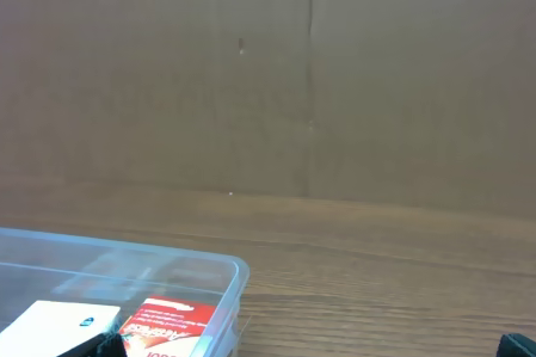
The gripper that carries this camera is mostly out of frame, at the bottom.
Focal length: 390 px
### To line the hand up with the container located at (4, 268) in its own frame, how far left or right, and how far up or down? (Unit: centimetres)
26.4 cm left; 11.2 cm down

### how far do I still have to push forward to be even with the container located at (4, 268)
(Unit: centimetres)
21.2 cm

